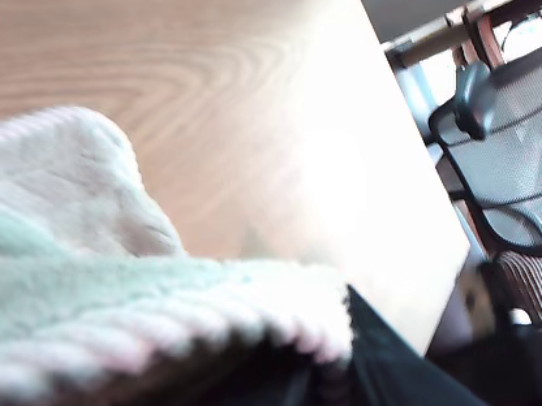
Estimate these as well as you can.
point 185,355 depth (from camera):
9 centimeters
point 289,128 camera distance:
44 centimeters
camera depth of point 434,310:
55 centimeters
